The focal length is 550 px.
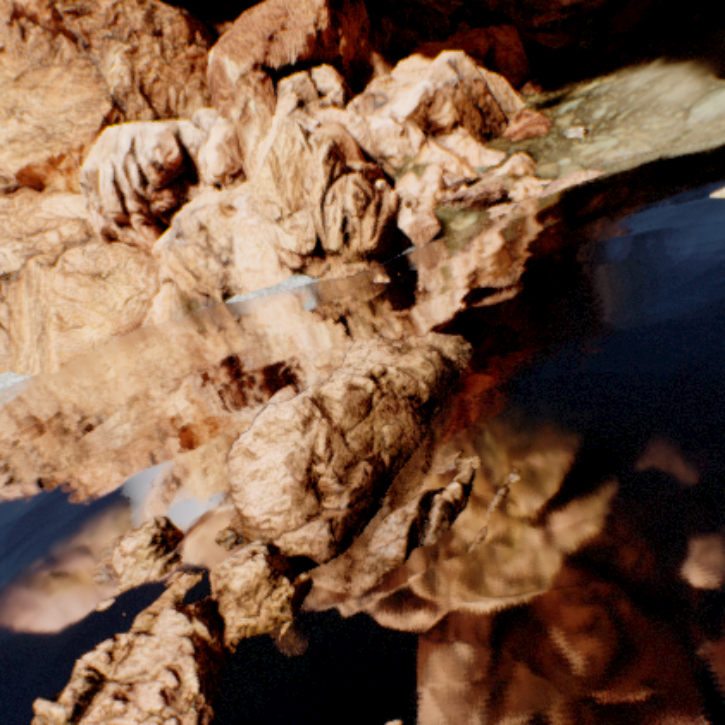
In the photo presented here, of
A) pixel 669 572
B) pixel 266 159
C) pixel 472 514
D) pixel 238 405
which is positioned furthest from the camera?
pixel 266 159

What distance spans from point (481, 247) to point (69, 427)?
71.0 ft

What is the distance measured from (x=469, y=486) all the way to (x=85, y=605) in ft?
31.1

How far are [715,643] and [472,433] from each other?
6766 millimetres

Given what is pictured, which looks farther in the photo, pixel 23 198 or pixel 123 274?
pixel 23 198

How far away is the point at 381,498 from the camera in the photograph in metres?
11.9

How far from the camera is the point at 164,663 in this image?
28.4 feet

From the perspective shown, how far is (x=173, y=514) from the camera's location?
14.7 m

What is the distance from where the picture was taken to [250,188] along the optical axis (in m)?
32.7

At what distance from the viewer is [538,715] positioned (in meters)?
6.77

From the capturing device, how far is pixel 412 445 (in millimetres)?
13318

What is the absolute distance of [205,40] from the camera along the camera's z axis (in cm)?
4416

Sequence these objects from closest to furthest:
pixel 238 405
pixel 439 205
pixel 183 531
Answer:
1. pixel 183 531
2. pixel 238 405
3. pixel 439 205

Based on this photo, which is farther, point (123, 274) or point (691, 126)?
point (123, 274)

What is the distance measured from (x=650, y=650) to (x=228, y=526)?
9.34 m

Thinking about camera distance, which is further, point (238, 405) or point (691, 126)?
point (691, 126)

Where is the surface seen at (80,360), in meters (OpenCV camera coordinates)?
(-21.47, -0.02, 40.63)

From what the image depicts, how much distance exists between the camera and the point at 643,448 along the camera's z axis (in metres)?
10.7

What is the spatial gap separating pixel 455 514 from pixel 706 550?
13.3 feet

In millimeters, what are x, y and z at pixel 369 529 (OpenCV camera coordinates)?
(130, 3530, 11254)

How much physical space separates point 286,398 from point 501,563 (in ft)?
37.4

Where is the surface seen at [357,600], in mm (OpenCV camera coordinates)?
(-100, 4305, 9535)

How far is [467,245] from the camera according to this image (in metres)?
28.2
